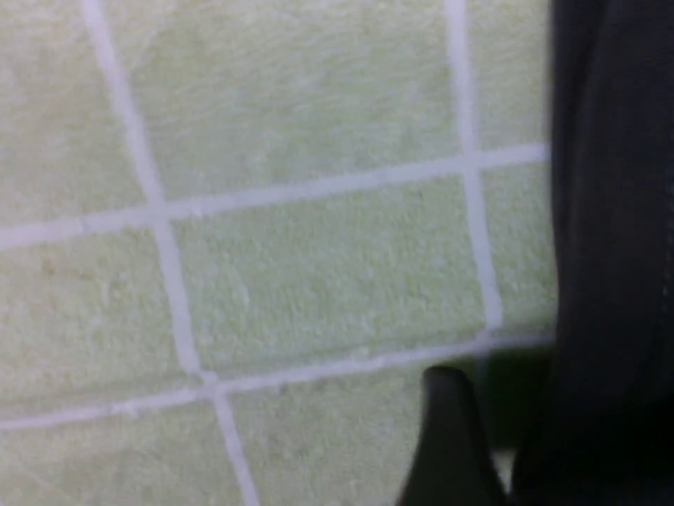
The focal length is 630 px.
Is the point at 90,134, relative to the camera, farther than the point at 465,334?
No

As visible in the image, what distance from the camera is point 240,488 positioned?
0.408 feet

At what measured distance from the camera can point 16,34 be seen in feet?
0.274

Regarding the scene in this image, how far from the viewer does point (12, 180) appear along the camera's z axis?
0.092 metres

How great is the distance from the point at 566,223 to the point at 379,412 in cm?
4.8

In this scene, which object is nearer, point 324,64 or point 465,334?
point 324,64

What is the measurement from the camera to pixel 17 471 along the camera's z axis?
0.118 metres

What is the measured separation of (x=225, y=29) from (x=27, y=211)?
0.040 meters

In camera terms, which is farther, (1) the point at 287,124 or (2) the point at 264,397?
(2) the point at 264,397

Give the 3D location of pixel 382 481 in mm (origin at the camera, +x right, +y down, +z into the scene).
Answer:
(9, 46, 127)

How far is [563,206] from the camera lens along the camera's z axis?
3.95 inches

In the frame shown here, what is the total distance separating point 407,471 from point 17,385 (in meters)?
0.073

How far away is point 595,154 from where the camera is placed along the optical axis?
0.096 meters

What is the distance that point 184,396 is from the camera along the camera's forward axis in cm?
11.2

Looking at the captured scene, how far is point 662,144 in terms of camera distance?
0.095 metres

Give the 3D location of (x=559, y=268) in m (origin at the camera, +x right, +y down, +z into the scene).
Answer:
(0.037, 0.003, 0.105)

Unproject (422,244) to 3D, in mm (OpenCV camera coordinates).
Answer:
(14, -1, 101)

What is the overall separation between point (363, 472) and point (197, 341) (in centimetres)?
4.5

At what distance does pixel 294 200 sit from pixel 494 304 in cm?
3.9

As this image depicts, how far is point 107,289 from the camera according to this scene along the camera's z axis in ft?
0.331
